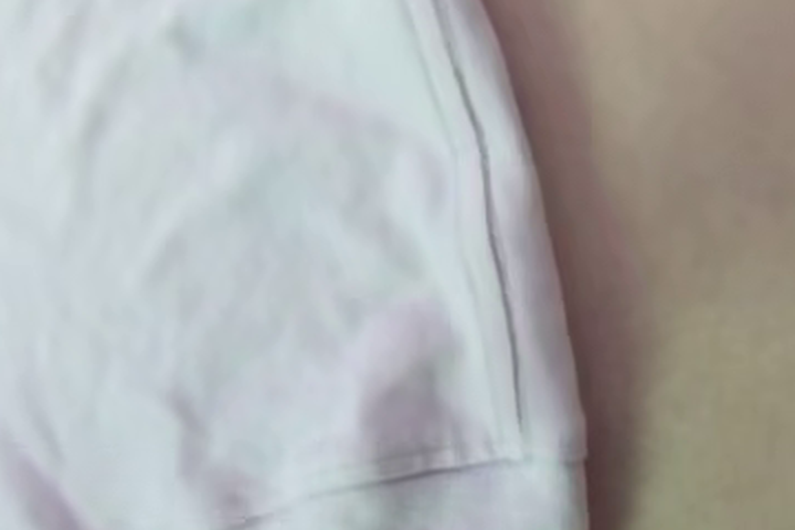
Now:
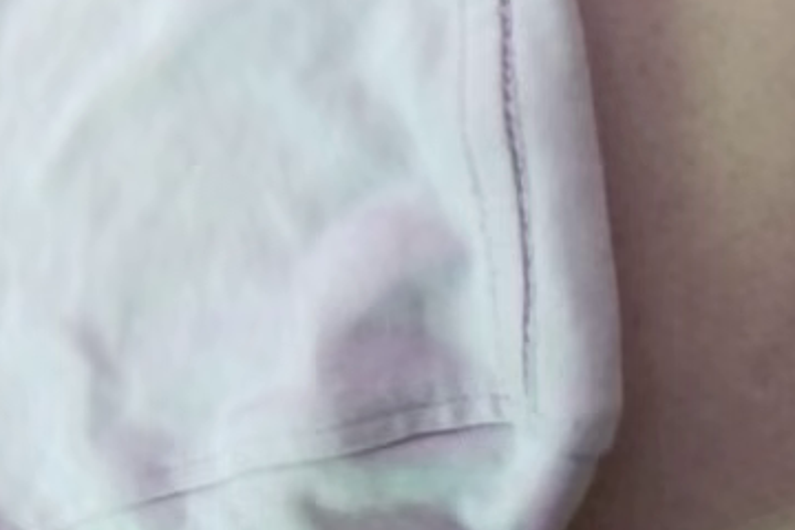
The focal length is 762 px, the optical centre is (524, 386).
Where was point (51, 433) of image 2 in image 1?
[146, 478]
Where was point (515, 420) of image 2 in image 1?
[511, 455]
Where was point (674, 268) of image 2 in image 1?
[610, 340]
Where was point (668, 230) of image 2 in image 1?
[604, 314]
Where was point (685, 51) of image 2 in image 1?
[612, 185]
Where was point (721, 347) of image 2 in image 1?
[647, 395]
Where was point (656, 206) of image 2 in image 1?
[596, 297]
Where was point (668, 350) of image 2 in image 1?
[609, 399]
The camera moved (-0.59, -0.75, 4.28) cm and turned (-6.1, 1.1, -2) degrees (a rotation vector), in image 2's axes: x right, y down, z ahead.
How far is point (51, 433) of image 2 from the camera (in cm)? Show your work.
Same point in image 1: (146, 478)
Lens distortion: too large to triangulate
Depth by eye ≈ 12.1 cm
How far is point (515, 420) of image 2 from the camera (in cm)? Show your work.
Same point in image 1: (511, 455)
Lens distortion: small
With the camera's turn undone = (511, 455) rotated by (6.1, -1.1, 2) degrees = (495, 373)
Disparity in y = 373 - 420 = -47 px
Pixels from centre = 373 - 386 = -13 px
Depth = (focal length × move down - pixels from centre × move ahead) / disparity = (762 × (-0.75) - (-13) × 4.28) / (-47) = (-571.5 - (-55.64)) / (-47) = -515.86 / (-47) = 11.0 cm
